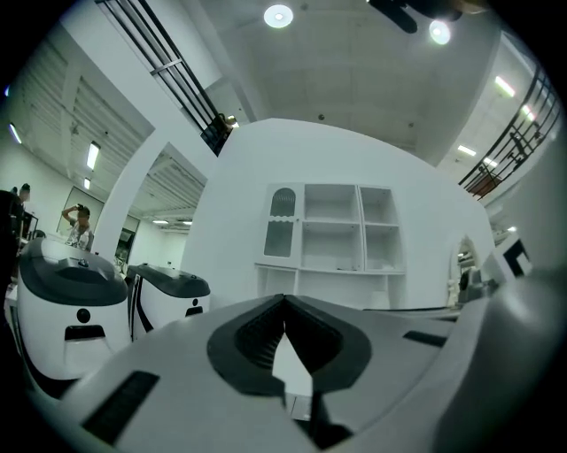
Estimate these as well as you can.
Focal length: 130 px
i need the depth for the spot at pixel (262, 124)
Measure in m. No need to be exact. Reply in plain English. Answer: In this image, the depth of the spot at pixel (262, 124) is roughly 2.0 meters.
depth of the spot at pixel (227, 270) relative to the spot at pixel (300, 267), how much more
Measure in m. No need to be exact. Reply in plain English. Answer: Along the viewing axis, the spot at pixel (227, 270) lies beyond the spot at pixel (300, 267) by 0.4 meters.
Judging from the image, how far is the spot at pixel (286, 153) from the spot at pixel (227, 270), in m? No need to be exact. Reply in plain English. Answer: The estimated distance from the spot at pixel (227, 270) to the spot at pixel (286, 153) is 1.5 meters.
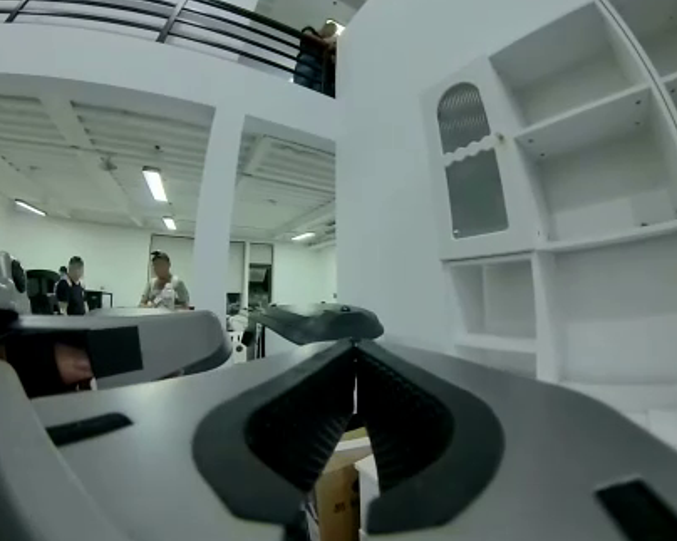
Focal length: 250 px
i need the depth for the spot at pixel (426, 205)
Measure in m. No need to be exact. Reply in plain English. Answer: In this image, the depth of the spot at pixel (426, 205) is roughly 1.1 meters.
depth of the spot at pixel (317, 295) relative to the spot at pixel (433, 91), how much more
Measure in m. No need to be exact. Reply in plain English. Answer: Along the viewing axis, the spot at pixel (317, 295) lies beyond the spot at pixel (433, 91) by 5.1 meters.
Judging from the image, how far is the spot at pixel (433, 91) from the spot at pixel (451, 252), in m? No need to be exact. Reply in plain English. Answer: The estimated distance from the spot at pixel (451, 252) to the spot at pixel (433, 91) is 0.6 meters.
